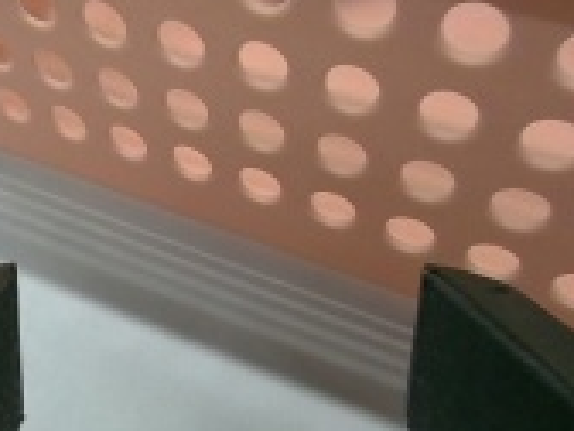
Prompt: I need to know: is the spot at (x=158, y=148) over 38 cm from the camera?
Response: No.

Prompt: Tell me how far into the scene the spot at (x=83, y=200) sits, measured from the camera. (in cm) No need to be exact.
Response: The depth is 18 cm.

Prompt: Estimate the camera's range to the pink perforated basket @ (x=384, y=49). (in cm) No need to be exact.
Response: It's about 11 cm away.

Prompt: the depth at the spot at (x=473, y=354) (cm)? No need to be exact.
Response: The depth is 9 cm.

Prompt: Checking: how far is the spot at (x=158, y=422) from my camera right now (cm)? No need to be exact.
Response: It's 14 cm away.

